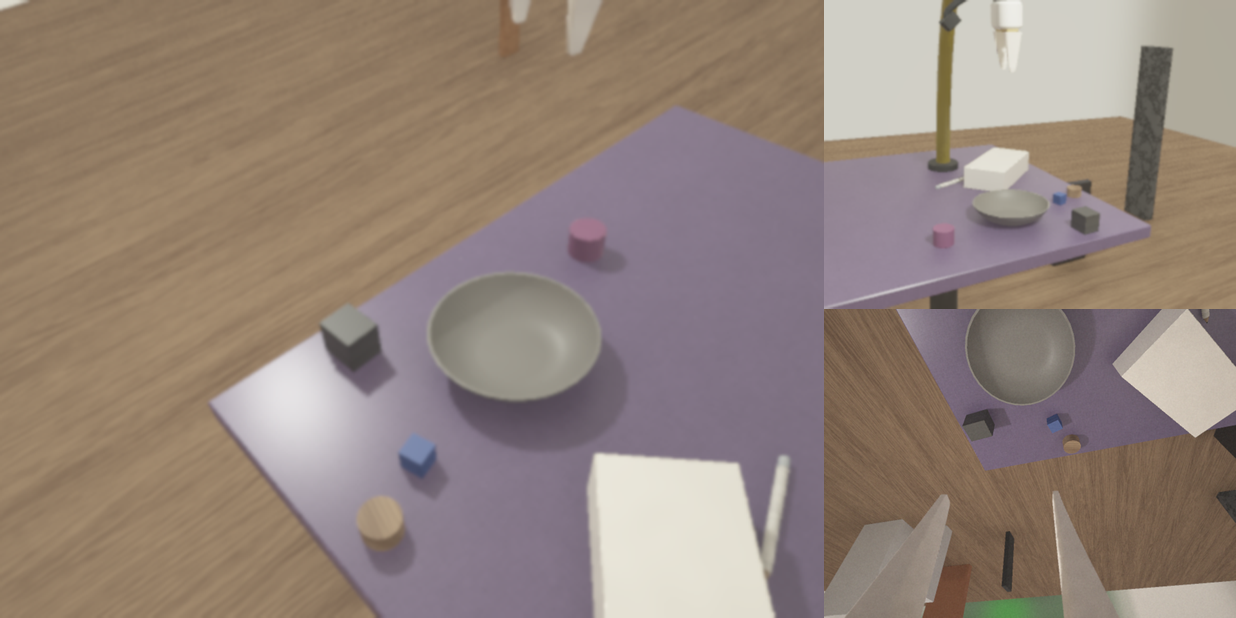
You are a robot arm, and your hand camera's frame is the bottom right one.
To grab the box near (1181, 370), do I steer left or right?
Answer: Right, judging by the image.
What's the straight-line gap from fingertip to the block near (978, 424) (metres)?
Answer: It's 0.331 m.
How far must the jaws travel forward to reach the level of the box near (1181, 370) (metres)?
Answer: Approximately 0.273 m.
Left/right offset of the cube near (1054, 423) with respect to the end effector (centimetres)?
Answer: It's 7.2 cm right.
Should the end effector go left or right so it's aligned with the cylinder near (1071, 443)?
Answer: The cylinder near (1071, 443)? right.
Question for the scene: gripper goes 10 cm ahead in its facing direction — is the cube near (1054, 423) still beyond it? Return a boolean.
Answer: true
